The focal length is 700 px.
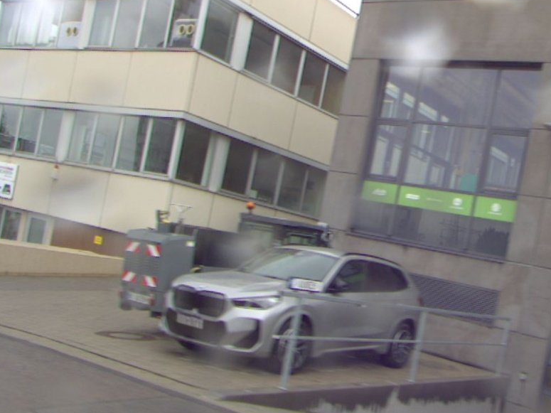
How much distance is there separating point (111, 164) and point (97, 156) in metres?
0.58

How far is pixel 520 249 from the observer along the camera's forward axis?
12025mm

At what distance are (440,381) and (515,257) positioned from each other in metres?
3.32

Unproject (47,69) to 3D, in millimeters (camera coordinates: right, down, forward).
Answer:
(-6663, -3914, 23287)

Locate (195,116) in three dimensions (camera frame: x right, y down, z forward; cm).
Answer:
(-194, -219, 1906)

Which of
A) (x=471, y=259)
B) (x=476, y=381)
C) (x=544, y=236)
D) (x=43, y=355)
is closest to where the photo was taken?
(x=43, y=355)

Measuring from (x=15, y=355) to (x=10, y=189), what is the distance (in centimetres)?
1657

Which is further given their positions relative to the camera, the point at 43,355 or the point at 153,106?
the point at 153,106

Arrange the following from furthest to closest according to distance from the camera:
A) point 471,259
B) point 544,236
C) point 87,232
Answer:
1. point 87,232
2. point 471,259
3. point 544,236

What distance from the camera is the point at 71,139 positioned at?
22.3 m

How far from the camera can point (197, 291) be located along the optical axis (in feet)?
28.7

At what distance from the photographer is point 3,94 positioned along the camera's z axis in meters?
24.7

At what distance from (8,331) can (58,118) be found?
1886 centimetres

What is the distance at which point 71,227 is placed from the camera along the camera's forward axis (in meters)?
21.5

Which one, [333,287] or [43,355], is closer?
[43,355]

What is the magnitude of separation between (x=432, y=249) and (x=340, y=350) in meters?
4.45

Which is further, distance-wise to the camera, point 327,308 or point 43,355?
point 327,308

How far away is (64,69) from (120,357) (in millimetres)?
15890

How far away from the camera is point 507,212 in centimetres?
1255

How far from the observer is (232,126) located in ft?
65.6

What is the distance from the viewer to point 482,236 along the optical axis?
1281 cm

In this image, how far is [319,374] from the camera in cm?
914

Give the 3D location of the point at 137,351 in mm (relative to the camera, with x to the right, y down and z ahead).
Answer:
(-1697, 1778, 9212)
